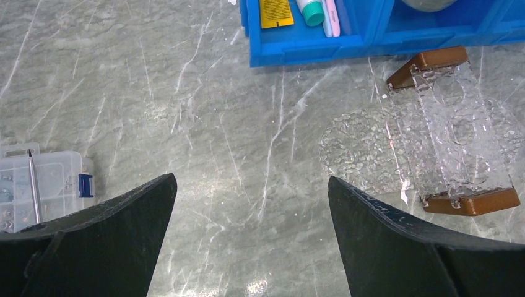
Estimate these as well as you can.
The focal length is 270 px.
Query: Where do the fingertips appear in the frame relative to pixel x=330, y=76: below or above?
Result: The fingertips appear below pixel x=330, y=76 in the frame.
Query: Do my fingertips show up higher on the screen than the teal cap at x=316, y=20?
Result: No.
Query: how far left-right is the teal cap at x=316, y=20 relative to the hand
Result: Seen from the wrist camera, the teal cap at x=316, y=20 is offset from the fingertips by 3.1 in to the right.
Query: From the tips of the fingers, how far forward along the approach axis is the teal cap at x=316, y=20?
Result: Moving straight along its axis, the tool tip reaches the level of the teal cap at x=316, y=20 after 11.6 in.
